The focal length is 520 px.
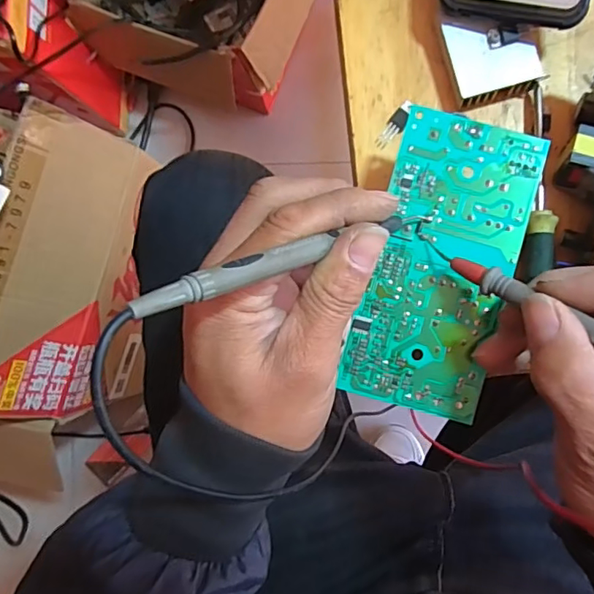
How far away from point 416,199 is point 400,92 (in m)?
0.084

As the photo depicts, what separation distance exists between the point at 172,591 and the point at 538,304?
0.199m

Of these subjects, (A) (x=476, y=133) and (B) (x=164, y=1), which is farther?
(B) (x=164, y=1)

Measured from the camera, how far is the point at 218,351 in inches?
8.51

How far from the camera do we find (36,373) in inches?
23.20

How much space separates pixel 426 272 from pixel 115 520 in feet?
0.615

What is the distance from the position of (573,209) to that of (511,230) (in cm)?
6.4

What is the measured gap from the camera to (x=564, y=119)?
11.21 inches

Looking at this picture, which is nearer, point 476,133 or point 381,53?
point 476,133

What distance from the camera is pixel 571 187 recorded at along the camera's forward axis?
0.279 meters

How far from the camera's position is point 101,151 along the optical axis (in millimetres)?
580

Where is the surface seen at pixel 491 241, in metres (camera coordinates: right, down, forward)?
(0.100, -0.027, 0.251)

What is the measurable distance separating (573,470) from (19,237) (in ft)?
1.716

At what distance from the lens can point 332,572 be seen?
378mm

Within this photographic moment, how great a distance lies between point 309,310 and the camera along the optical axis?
214 millimetres

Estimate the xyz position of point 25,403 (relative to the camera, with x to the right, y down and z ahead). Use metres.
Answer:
(-0.270, 0.113, 0.587)

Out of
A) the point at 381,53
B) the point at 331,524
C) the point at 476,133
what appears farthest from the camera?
the point at 331,524

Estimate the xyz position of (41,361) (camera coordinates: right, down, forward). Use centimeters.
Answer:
(-25.5, 6.9, 59.0)

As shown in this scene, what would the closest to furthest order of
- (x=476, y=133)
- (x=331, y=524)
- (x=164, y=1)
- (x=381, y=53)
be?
(x=476, y=133), (x=381, y=53), (x=331, y=524), (x=164, y=1)

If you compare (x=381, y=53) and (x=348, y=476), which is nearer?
(x=381, y=53)

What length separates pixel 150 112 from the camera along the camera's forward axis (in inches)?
35.96

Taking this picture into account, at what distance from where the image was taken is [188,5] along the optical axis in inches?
33.63
